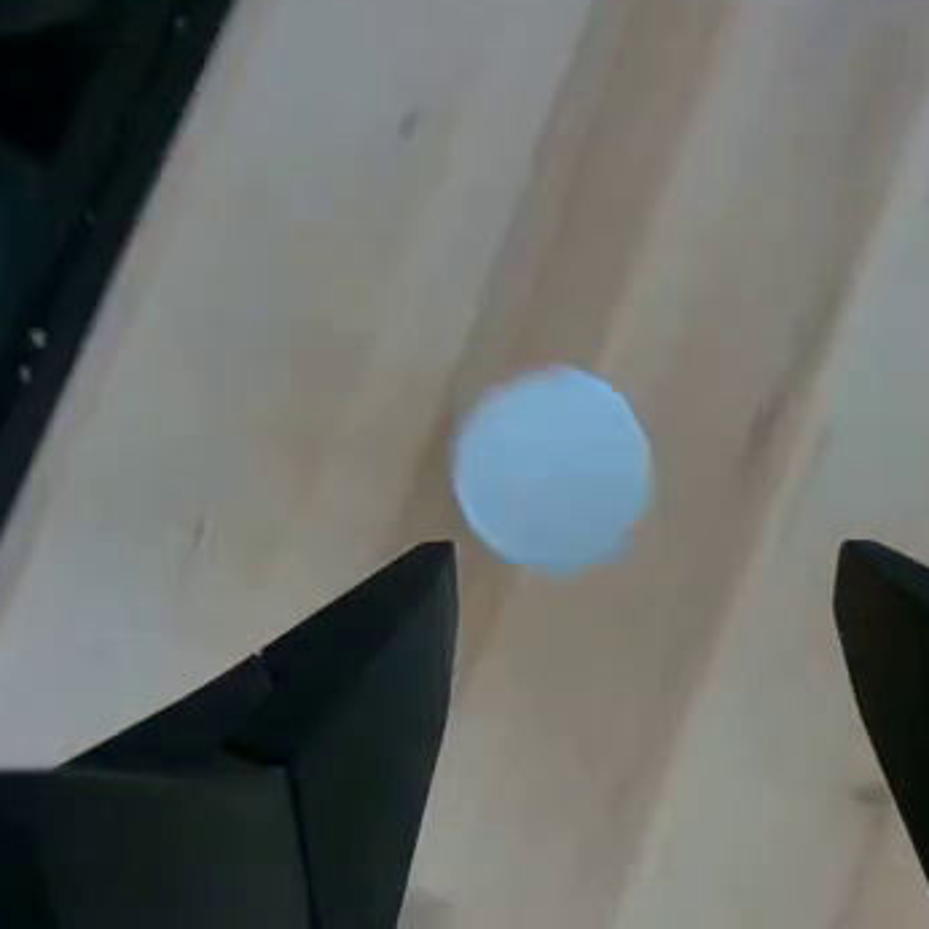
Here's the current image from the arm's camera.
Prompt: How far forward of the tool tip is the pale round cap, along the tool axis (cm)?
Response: around 1.2 centimetres

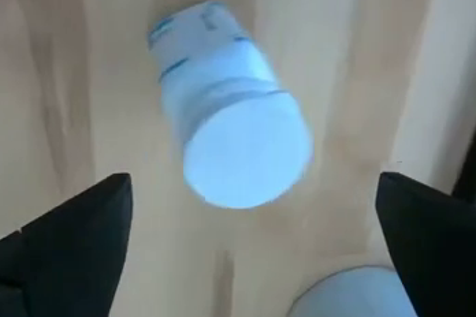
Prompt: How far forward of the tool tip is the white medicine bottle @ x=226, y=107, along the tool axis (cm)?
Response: around 1.8 centimetres

